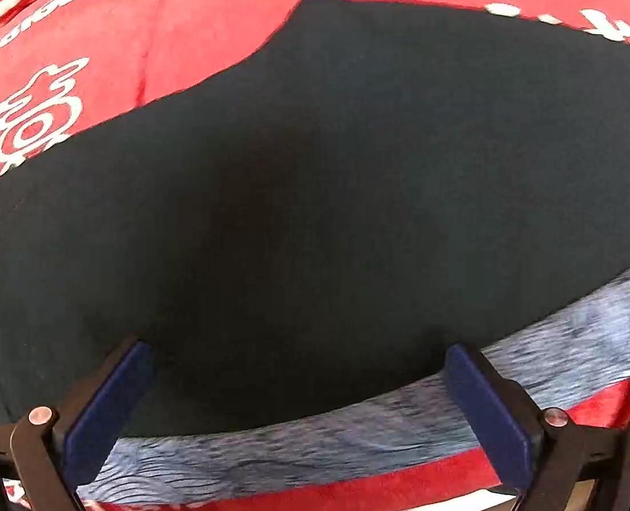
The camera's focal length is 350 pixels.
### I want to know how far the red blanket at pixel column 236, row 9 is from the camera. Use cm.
19.7

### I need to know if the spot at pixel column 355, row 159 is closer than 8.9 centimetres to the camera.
No

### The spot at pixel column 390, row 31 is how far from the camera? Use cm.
13.4

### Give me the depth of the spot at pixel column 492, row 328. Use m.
0.118

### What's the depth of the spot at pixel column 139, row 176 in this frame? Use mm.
136

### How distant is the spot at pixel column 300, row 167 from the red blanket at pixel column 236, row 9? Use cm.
15.7

